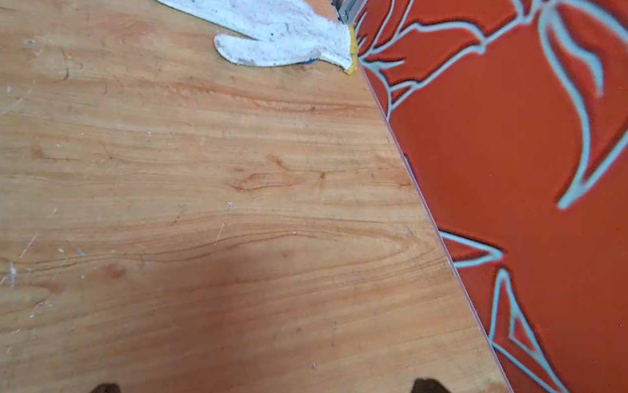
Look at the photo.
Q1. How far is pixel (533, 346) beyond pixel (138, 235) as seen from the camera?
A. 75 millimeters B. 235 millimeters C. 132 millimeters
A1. C

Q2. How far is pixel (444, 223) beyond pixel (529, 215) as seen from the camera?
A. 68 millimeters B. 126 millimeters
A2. A

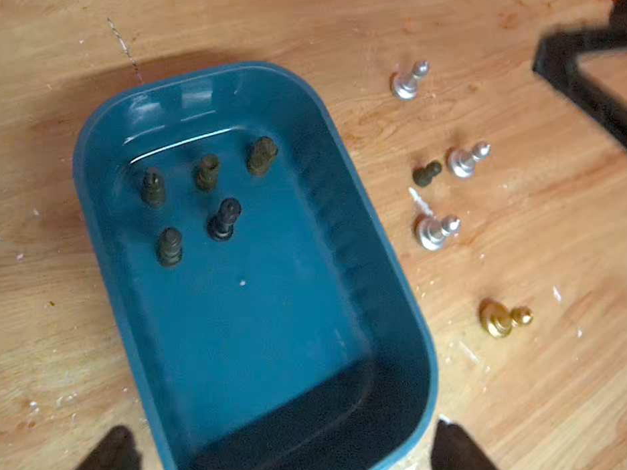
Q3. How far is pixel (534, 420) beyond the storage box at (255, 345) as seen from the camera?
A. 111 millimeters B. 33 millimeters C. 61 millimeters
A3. C

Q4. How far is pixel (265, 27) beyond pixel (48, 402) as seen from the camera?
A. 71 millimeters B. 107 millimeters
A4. B

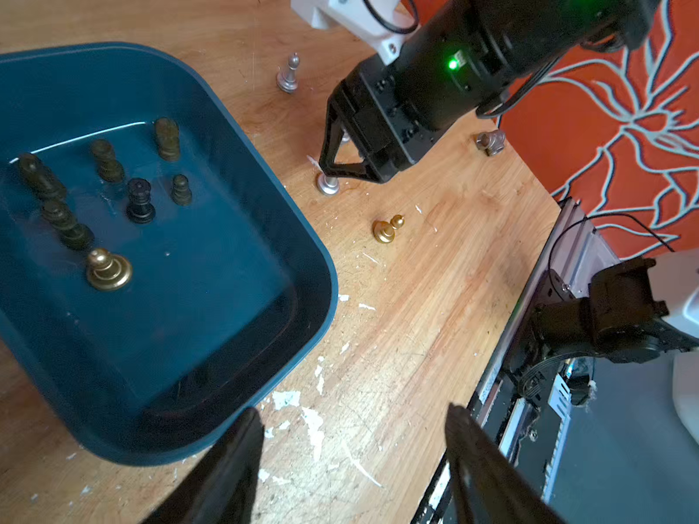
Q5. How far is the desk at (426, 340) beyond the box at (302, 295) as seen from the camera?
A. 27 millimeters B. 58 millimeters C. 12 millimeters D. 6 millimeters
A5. B

